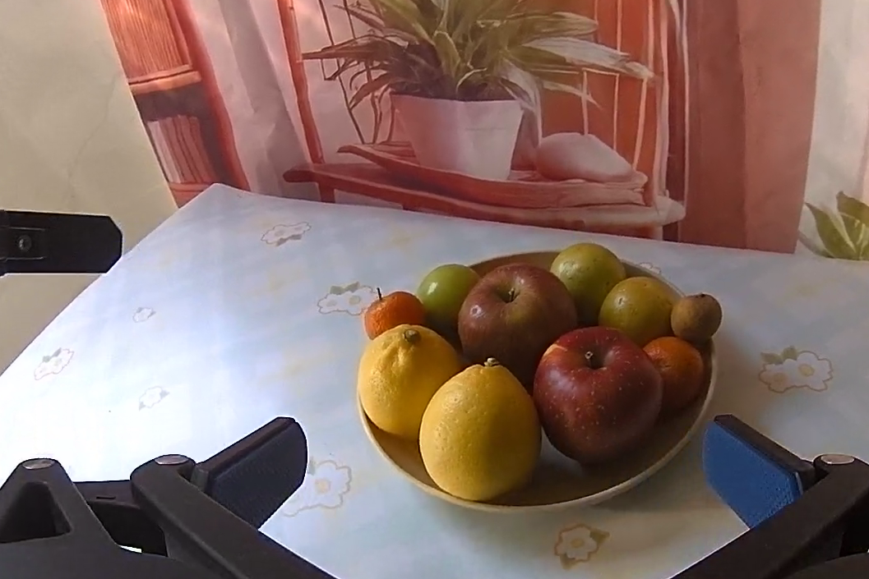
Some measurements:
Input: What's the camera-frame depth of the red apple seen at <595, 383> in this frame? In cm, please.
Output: That's 26.5 cm.
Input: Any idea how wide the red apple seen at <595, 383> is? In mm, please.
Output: I'd estimate 57 mm.
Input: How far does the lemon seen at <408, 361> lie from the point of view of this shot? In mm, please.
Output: That's 287 mm.
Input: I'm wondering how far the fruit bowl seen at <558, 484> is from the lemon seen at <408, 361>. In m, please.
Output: About 0.092 m.
